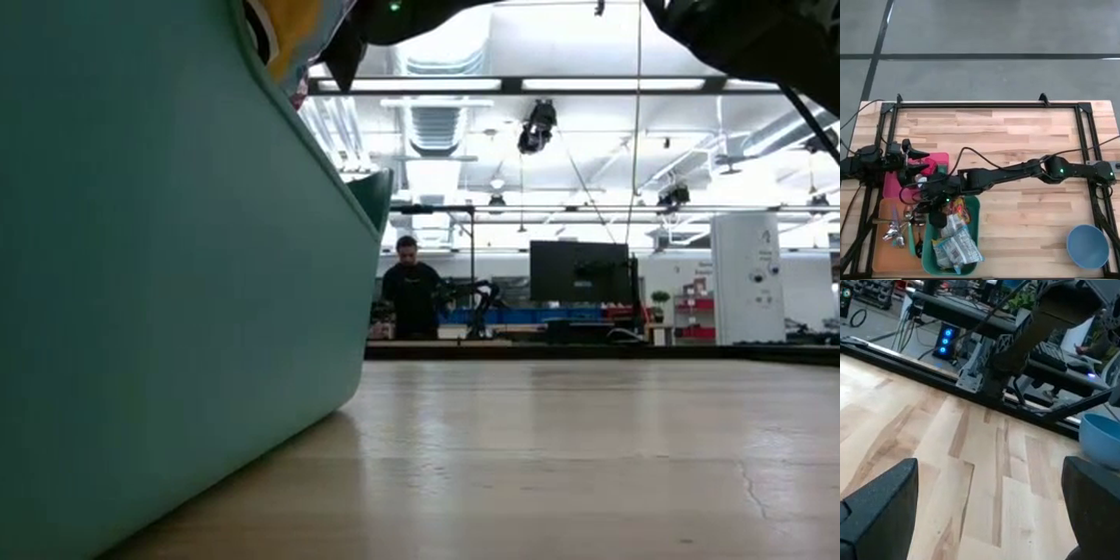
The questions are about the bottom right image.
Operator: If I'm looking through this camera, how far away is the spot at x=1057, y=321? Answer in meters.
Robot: approx. 0.502 m
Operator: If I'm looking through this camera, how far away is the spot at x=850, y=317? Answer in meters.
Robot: approx. 4.657 m
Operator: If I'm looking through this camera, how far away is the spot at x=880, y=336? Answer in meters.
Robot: approx. 4.243 m
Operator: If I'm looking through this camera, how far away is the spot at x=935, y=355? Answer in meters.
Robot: approx. 4.382 m
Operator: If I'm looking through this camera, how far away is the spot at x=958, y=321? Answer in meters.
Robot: approx. 1.202 m
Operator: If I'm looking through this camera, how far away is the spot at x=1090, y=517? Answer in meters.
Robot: approx. 0.091 m
